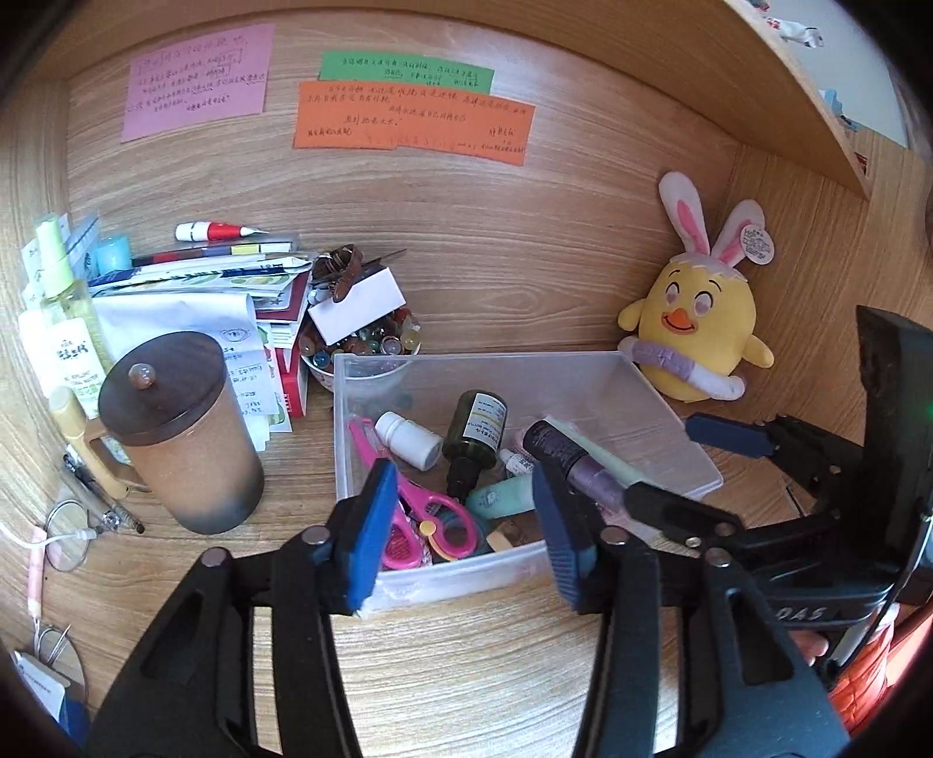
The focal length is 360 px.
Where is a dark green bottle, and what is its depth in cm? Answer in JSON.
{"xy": [477, 424], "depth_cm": 25.9}
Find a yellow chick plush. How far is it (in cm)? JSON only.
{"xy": [694, 322], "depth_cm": 33.4}
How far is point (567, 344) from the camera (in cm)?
46.1
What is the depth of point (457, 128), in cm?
26.0
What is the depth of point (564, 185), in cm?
32.0
